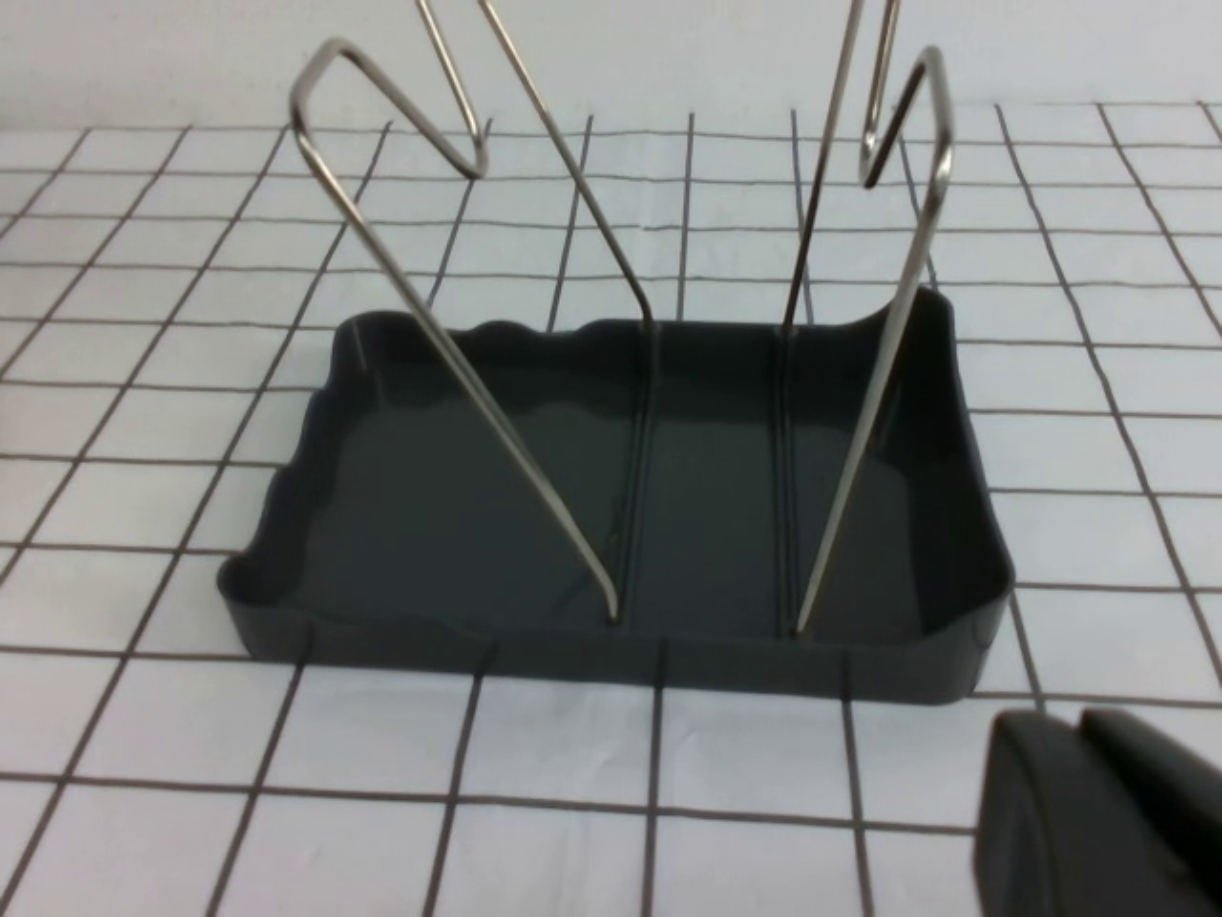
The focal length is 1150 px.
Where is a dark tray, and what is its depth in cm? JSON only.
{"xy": [690, 440], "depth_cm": 39.6}
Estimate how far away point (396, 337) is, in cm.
42.2
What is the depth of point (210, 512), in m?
0.369
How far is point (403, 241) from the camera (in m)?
0.489
